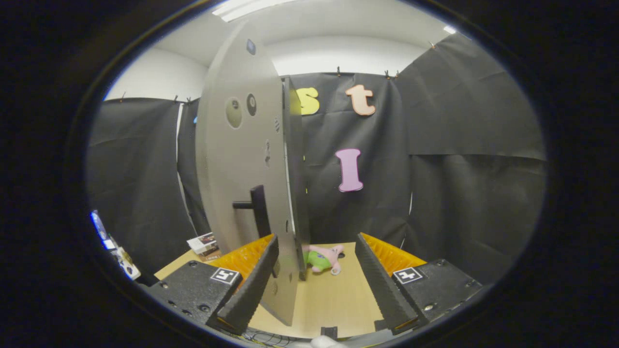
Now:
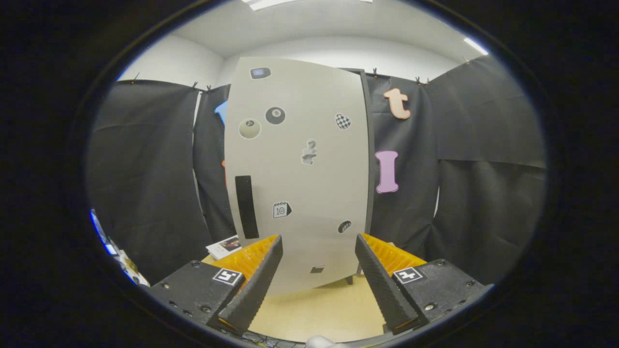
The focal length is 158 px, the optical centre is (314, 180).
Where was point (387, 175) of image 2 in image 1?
[349, 174]
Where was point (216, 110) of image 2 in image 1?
[195, 120]
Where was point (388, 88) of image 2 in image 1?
[351, 85]
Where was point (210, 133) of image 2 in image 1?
[191, 140]
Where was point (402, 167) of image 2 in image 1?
[367, 165]
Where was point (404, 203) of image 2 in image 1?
[373, 201]
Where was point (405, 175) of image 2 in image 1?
[372, 173]
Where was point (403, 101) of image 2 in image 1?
[367, 97]
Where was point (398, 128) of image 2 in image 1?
[361, 125]
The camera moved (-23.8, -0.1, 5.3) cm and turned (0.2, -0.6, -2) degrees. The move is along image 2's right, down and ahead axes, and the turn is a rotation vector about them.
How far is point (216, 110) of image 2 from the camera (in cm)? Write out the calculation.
Same point in image 1: (195, 120)
Lens distortion: too large to triangulate
Depth ≈ 93.7 cm
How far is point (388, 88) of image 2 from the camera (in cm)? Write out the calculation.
Same point in image 1: (351, 85)
Lens distortion: too large to triangulate
Depth ≈ 91.3 cm
